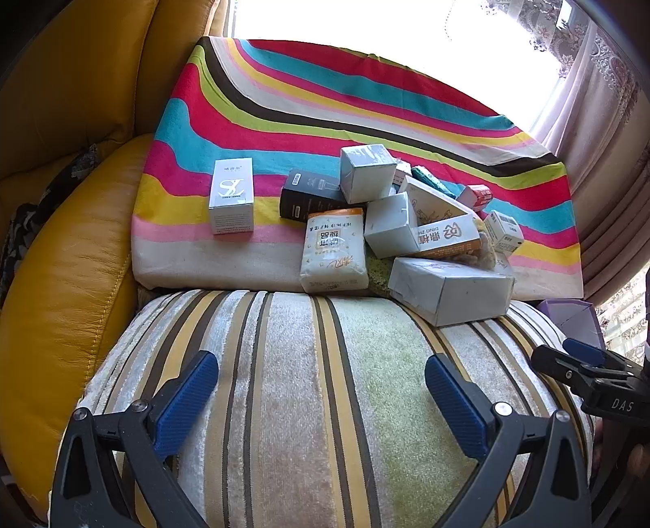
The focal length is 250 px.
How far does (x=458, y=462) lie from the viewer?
6.7 centimetres

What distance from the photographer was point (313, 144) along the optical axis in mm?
342

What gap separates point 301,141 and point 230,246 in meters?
0.228

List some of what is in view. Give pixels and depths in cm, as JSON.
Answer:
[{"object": "tissue pack", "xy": [334, 250], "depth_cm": 19.4}, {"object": "silver box", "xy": [232, 197], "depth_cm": 20.3}]

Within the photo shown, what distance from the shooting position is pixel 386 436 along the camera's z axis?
82 mm

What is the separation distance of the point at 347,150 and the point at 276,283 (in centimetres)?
12.9

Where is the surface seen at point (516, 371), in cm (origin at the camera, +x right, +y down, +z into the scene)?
(11.3, 5.2, 10.5)

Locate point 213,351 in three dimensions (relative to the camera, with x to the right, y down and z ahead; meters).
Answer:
(-0.055, 0.036, 0.116)

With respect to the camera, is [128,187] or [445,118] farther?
[445,118]

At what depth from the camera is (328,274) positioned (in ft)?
0.616

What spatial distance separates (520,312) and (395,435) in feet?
0.591

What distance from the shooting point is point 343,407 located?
0.308ft

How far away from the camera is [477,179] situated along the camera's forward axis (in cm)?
41.9

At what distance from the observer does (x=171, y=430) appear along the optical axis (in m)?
0.060

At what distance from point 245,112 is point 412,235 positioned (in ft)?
1.168

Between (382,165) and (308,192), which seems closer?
(382,165)

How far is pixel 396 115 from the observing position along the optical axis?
51.0 centimetres

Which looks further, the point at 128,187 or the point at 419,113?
the point at 419,113
